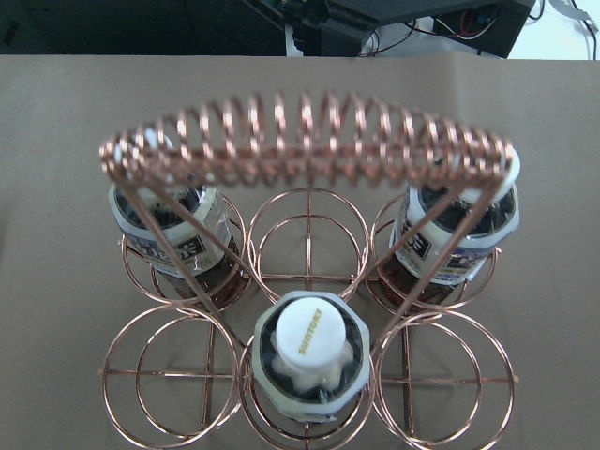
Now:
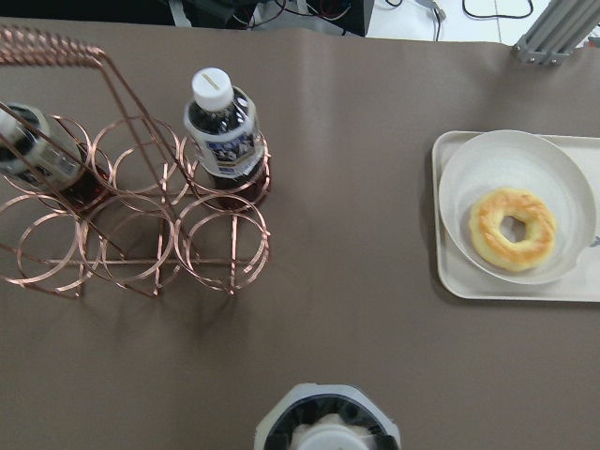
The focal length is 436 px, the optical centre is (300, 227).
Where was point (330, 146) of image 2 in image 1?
hidden
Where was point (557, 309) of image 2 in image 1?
out of view
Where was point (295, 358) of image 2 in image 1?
out of view
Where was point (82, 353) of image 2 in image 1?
out of view
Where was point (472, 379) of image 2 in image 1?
out of view
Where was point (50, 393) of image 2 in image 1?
out of view
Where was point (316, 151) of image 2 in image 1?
hidden
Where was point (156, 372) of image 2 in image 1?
out of view
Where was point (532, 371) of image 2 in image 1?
out of view
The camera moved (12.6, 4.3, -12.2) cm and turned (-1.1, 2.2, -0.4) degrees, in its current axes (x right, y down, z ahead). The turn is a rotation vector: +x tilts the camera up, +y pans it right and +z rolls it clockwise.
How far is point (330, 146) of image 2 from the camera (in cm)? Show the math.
In image 1: hidden, so can't triangulate
Depth by eye ~ 57.5 cm
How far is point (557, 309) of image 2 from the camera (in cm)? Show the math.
In image 1: out of view, so can't triangulate
Depth by eye ~ 52.8 cm
